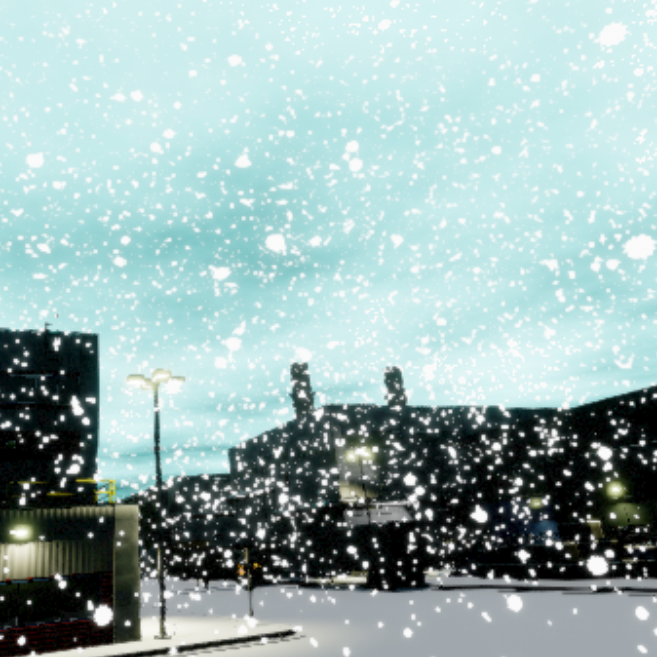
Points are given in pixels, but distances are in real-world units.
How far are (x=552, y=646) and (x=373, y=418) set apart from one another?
43.9 meters

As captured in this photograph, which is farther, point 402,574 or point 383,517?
point 383,517

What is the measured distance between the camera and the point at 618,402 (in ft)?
154

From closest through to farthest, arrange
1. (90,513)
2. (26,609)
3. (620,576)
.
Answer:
(26,609) → (90,513) → (620,576)

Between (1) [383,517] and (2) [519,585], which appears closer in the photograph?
(2) [519,585]

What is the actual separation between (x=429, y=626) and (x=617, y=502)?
19004mm

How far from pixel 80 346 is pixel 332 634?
1996 centimetres

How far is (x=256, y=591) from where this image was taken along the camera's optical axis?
50.3m

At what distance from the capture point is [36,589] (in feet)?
72.9

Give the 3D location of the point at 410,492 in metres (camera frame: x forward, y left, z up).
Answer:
(61.98, -7.10, -15.39)

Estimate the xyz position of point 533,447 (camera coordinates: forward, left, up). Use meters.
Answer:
(53.93, -15.74, -9.41)

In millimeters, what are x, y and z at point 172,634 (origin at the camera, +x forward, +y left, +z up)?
(24299, 6234, -11901)

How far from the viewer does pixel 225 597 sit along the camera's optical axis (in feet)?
152

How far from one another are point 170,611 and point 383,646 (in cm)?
1872

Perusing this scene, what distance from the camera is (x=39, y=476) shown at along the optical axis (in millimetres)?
30125

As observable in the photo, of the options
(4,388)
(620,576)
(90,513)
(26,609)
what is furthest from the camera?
(620,576)

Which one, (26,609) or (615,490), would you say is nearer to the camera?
(26,609)

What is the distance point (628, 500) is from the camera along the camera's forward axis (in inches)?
1500

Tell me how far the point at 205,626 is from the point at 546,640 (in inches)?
530

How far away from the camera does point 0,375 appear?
102ft

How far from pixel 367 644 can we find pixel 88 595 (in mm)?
10479

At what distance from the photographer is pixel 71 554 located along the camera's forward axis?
23143 millimetres

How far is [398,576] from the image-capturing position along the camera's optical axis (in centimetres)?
4112
